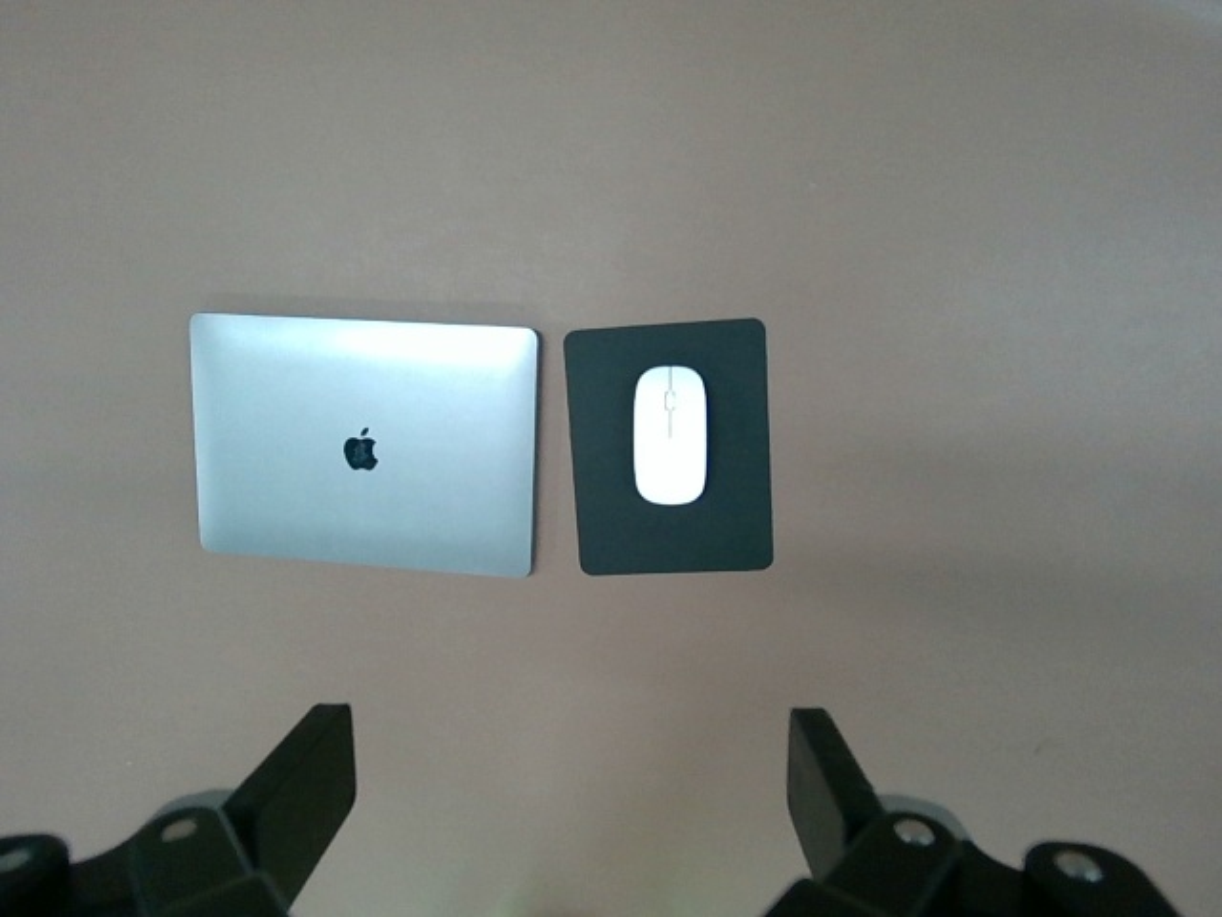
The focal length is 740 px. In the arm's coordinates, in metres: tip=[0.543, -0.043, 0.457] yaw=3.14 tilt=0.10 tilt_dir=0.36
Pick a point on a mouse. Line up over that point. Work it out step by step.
Mouse: at (667, 436)
Where the gripper would land: (656, 475)
Gap right in the picture ≈ 0.009 m
Gap up in the picture ≈ 0.031 m
Picture right, in the arm's axes = (cos(yaw), sin(yaw)) = (cos(3.14), sin(3.14)) = (-1.000, 0.002)
Picture up, in the arm's axes = (-sin(yaw), cos(yaw)) = (-0.002, -1.000)
Move = gap right × picture right + gap up × picture up = 0.009 × (-1.000, 0.002) + 0.031 × (-0.002, -1.000) = (-0.009, -0.031) m
Goal = tip + move = (0.543, -0.043) + (-0.009, -0.031) = (0.534, -0.074) m
Length of the move = √((-0.009)² + (-0.031)²) = 0.032 m
Lined up to begin with (within 0.02 m)? 0.032 ≥ 0.02, so no
